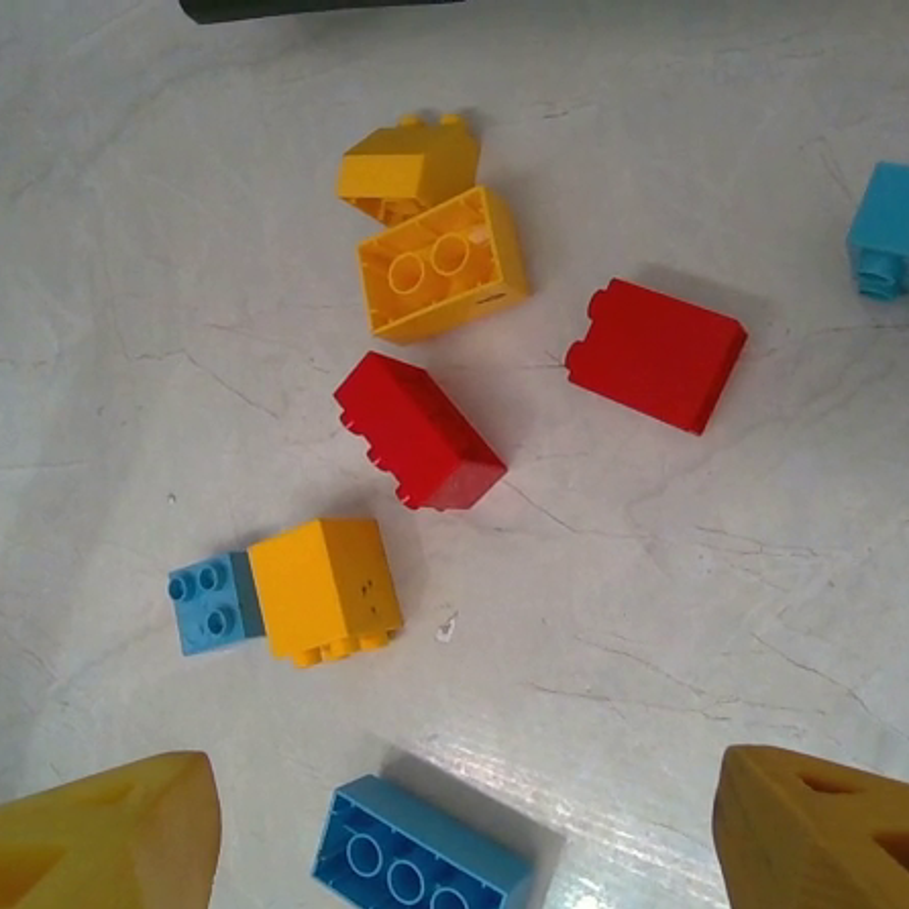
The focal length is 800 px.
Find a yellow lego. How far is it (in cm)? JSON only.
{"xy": [323, 575], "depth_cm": 24.8}
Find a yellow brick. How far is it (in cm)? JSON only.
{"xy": [445, 270], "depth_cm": 24.6}
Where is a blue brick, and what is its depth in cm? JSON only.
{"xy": [435, 881], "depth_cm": 23.8}
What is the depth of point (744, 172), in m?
0.223
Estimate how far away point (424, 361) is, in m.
0.271
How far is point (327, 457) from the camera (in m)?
0.289
